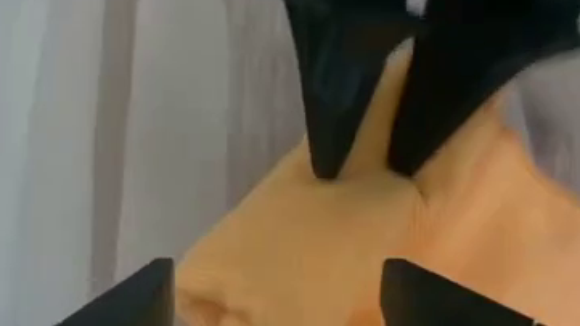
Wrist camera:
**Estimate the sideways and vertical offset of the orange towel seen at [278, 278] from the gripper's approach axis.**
right by 0.9 centimeters; down by 4.2 centimeters

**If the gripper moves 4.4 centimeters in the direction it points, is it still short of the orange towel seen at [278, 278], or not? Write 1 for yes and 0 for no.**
1

